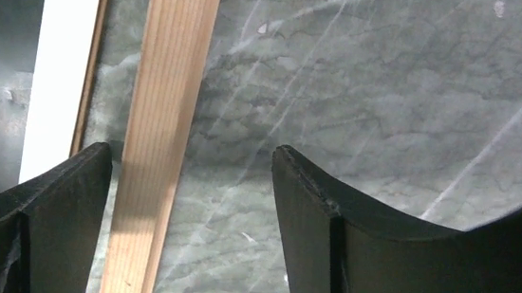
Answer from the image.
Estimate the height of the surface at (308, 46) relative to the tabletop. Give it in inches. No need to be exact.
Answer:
It's 0 inches up.
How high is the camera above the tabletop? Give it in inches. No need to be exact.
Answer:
It's 5 inches up.
